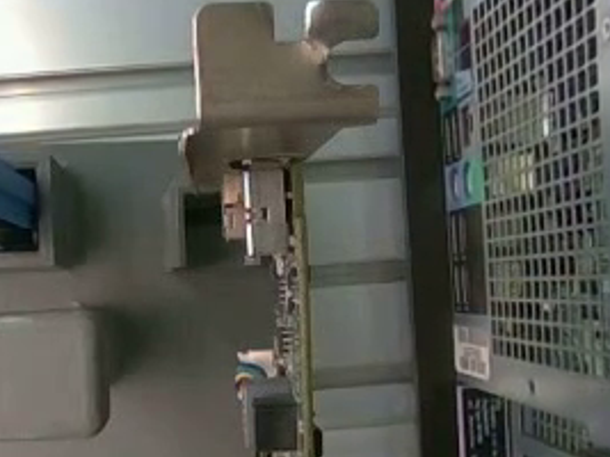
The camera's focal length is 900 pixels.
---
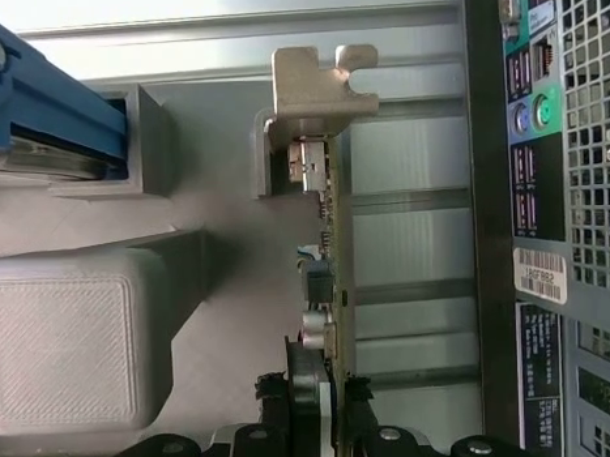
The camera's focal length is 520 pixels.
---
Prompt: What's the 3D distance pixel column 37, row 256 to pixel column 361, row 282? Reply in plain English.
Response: Close to 16.3 cm.

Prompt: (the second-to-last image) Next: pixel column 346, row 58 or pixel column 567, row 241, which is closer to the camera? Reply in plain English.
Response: Pixel column 567, row 241 is closer to the camera.

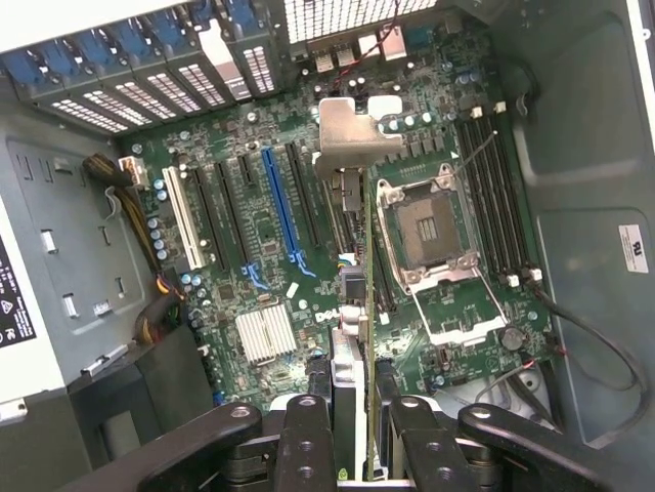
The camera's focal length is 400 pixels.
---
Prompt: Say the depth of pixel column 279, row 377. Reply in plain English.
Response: The camera is 35.5 cm from pixel column 279, row 377.

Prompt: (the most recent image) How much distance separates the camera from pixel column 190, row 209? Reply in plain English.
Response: The camera is 34.0 cm from pixel column 190, row 209.

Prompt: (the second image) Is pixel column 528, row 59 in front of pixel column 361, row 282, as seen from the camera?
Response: yes

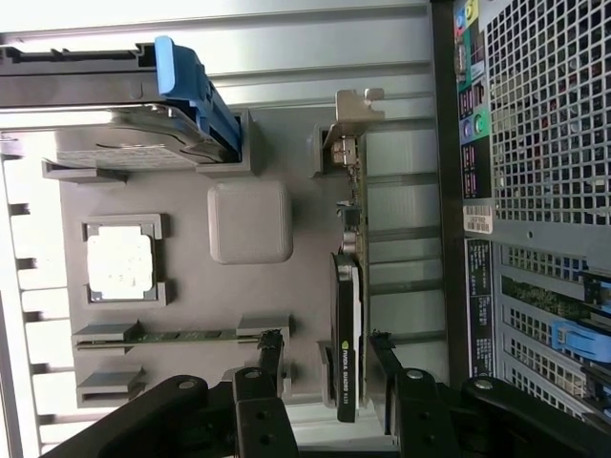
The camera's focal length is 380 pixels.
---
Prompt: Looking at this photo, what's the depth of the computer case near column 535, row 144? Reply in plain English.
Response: 17.8 cm or so.

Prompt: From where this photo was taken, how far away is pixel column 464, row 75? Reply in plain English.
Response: 24.0 cm.

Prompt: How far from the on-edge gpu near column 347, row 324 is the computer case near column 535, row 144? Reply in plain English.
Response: Approximately 12.8 cm.

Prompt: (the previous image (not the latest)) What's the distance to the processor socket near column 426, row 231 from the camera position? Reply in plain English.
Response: It's about 34.7 cm away.

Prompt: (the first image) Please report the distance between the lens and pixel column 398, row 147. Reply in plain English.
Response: Maybe 35.4 cm.

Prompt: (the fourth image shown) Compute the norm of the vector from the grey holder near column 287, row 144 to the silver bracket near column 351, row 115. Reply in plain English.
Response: It comes to 12.4 cm.

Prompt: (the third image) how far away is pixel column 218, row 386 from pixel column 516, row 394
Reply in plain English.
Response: Approximately 27.9 cm.

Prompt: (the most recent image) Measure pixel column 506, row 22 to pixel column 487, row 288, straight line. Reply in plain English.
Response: I get 16.6 cm.

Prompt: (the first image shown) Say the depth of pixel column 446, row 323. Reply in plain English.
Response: It's about 33.8 cm away.

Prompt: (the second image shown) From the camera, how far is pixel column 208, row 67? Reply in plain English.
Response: Looks like 22.0 cm.

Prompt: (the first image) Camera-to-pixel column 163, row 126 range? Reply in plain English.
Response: The camera is 34.8 cm from pixel column 163, row 126.

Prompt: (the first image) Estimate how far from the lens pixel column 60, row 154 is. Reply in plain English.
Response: Maybe 33.9 cm.

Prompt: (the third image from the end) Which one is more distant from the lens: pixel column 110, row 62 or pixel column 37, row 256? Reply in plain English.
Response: Pixel column 110, row 62 is further away.

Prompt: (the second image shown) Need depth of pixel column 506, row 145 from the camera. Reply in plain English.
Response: About 20.9 cm from the camera.

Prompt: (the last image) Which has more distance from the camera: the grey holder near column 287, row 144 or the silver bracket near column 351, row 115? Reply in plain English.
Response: The grey holder is the farther one.

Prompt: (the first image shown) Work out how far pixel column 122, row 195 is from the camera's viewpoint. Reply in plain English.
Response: Maybe 34.0 cm.

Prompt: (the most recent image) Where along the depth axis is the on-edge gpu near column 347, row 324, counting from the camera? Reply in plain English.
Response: It's 19.8 cm away.

